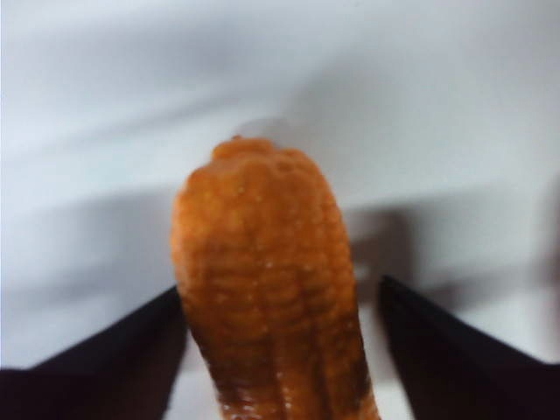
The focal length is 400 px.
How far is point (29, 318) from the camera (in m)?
0.149
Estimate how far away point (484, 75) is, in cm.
14.8
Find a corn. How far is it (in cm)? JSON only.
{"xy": [263, 280], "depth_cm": 9.7}
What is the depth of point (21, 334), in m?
0.149
